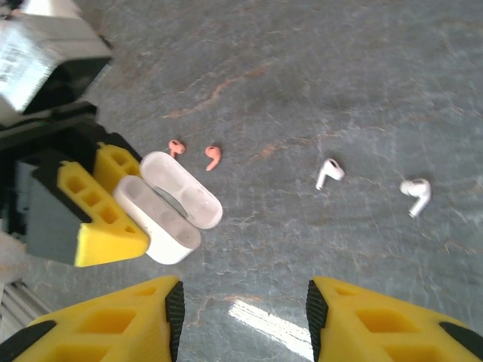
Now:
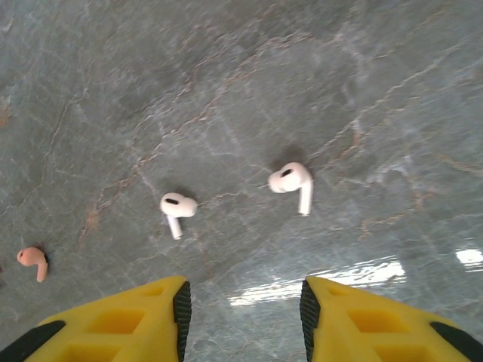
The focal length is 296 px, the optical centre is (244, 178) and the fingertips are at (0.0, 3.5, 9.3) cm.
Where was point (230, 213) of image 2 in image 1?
[361, 191]
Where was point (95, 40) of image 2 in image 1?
[345, 58]
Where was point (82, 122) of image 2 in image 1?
[304, 95]
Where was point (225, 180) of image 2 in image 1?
[371, 170]
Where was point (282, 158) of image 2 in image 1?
[417, 176]
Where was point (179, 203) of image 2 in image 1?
[336, 167]
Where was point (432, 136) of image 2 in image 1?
out of view
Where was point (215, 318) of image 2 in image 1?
[302, 253]
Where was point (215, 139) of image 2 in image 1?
[381, 145]
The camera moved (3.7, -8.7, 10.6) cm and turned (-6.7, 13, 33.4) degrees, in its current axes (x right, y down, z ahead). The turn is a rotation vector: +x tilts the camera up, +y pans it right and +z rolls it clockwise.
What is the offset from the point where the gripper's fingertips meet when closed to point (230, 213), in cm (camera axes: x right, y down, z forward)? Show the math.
Same point in image 1: (361, 191)
Lens distortion: small
Without the rotation = (361, 191) rotated by (6.7, -13, -33.4) degrees = (272, 113)
Shift in y = 113 − 213 = -100 px
Pixels from centre = 113 − 178 = -65 px
Depth = (focal length × move down − pixels from centre × move ahead) ÷ shift = (296 × (-8.7) − (-65) × 10.6) ÷ (-100) = (-2575.2 − (-689)) ÷ (-100) = -1886.2 ÷ (-100) = 18.9 cm
Right of the camera = (x − centre x) × depth ÷ focal length = (230 − 244) × 18.9 ÷ 296 = -0.9 cm
Down from the camera = (y − centre y) × depth ÷ focal length = (213 − 178) × 18.9 ÷ 296 = 2.2 cm
From the fingertips = (right, down, depth) − fingertips = (-0.9, 2.2, 18.9) − (0.0, 3.5, 9.3) = (-0.9, -1.3, 9.6) cm
Between the fingers? no
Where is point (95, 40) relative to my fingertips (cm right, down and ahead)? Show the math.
Same point in image 1: (345, 58)
Lens distortion: small
Without the rotation = (345, 58) rotated by (6.7, -13, -33.4) degrees = (187, 2)
Shift in x = 187 − 95 = 92 px
Pixels from centre = 187 − 244 = -57 px
Depth = (focal length × move right − pixels from centre × move ahead) ÷ shift = (296 × 3.7 − (-57) × 10.6) ÷ 92 = (1095.2 − (-604.2)) ÷ 92 = 1699.4 ÷ 92 = 18.5 cm
Right of the camera ≈ -9.4 cm
Down from the camera ≈ -8.8 cm
From the fingertips = (right, down, depth) − fingertips = (-9.4, -8.8, 18.5) − (0.0, 3.5, 9.3) = (-9.4, -12.3, 9.2) cm
Between the fingers? no
